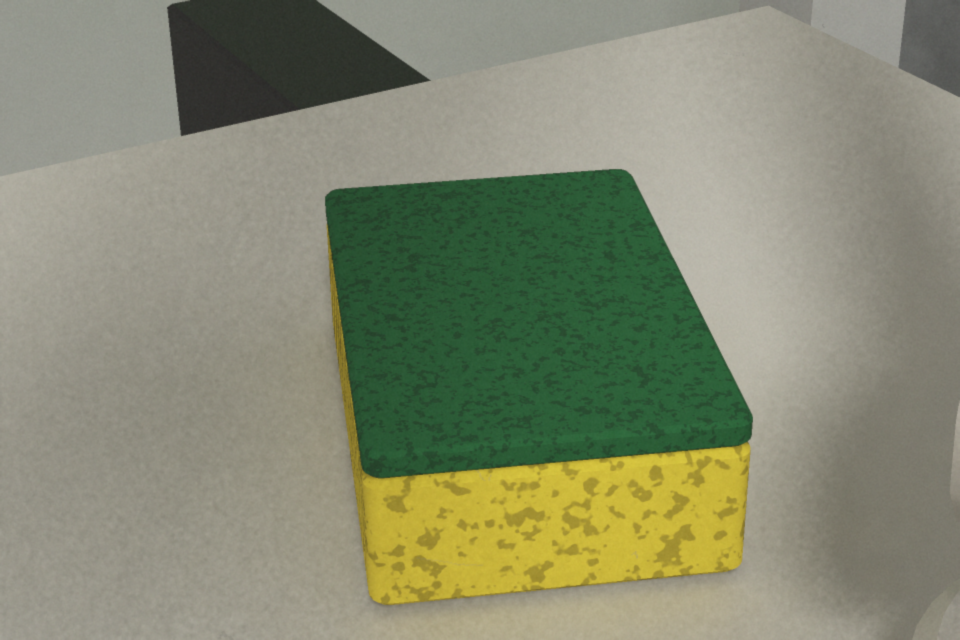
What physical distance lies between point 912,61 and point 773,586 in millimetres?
1710

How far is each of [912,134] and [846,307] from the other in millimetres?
112

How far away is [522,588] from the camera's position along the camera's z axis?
1.117ft

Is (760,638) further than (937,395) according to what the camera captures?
No

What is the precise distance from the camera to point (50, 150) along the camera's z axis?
7.548 feet

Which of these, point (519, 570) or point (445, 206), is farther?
point (445, 206)

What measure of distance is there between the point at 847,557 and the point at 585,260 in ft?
0.280

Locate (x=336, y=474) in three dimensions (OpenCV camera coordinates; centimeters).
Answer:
(-3.1, 3.3, 37.9)

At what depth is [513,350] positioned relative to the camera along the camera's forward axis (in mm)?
352

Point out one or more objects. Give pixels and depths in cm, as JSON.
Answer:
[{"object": "sponge", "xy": [529, 390], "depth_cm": 33.9}]

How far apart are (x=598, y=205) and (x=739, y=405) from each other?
8.9 cm

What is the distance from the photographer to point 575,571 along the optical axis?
34.0 cm

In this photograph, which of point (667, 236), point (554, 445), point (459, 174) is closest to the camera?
point (554, 445)

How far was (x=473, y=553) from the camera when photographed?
1.098 ft

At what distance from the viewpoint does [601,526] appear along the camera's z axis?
1.101ft

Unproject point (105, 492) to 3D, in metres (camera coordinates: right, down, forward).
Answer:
(-0.080, 0.037, 0.374)

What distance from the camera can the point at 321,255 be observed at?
46.7 cm

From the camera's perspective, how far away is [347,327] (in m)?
0.361
